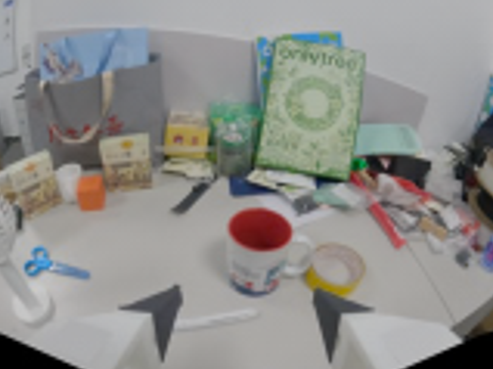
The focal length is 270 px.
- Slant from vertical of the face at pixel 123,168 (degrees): 2 deg
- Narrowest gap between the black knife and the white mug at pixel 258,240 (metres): 0.139 metres
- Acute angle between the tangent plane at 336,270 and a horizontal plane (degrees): 0 deg
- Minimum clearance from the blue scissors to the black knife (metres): 0.190 metres
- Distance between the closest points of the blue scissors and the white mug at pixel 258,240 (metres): 0.205 metres
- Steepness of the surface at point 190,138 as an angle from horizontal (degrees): 84 deg
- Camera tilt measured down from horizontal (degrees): 34 deg
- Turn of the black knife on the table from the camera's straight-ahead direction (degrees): 20 deg
